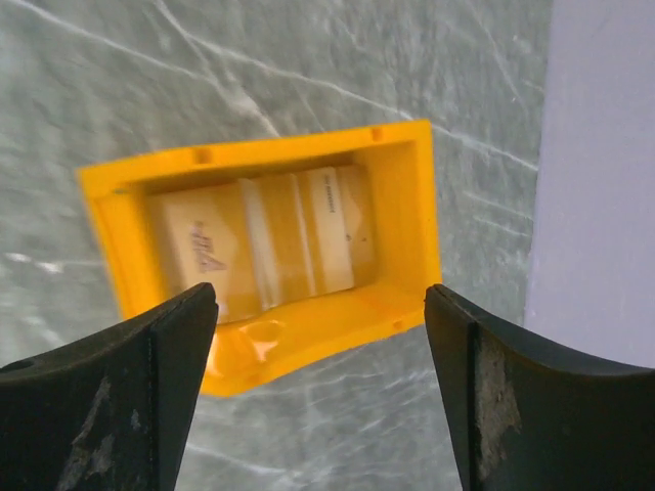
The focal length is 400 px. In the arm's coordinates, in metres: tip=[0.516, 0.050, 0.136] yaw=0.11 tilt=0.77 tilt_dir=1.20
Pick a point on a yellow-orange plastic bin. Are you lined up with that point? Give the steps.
Yellow-orange plastic bin: at (294, 335)
Spot straight below the gripper: (254, 233)
Error right in the image ≈ 0.013 m
Error up in the image ≈ -0.055 m
Image right, in the arm's axes = (cos(yaw), sin(yaw)) = (cos(0.11), sin(0.11)) = (0.994, 0.110)
Image up, in the arm's axes = (-sin(yaw), cos(yaw)) = (-0.110, 0.994)
Move = error right * image right + error up * image up = 0.013 * (0.994, 0.110) + (-0.055) * (-0.110, 0.994) = (0.019, -0.053) m
New position = tip + move = (0.516, 0.050) + (0.019, -0.053) = (0.535, -0.003) m
Distance to move = sqrt(0.019^2 + (-0.053)^2) = 0.056 m
Lined up (within 0.02 m)? 0.056 >= 0.02, so no
